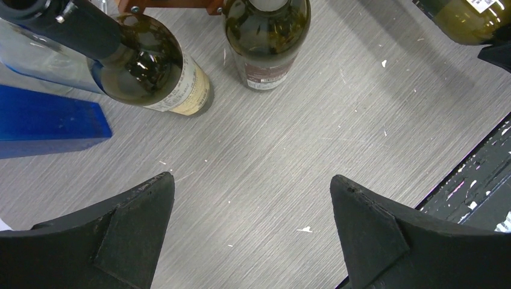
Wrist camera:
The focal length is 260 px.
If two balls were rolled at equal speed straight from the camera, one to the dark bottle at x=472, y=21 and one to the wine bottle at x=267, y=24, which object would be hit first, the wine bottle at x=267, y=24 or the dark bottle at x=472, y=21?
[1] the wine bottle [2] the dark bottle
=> [1]
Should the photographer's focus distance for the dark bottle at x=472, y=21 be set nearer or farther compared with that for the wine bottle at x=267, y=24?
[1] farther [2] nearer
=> [1]
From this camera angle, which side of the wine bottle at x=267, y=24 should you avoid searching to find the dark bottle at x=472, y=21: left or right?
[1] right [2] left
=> [2]
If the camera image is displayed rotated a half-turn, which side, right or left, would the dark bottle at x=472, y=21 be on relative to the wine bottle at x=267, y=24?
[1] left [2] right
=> [1]
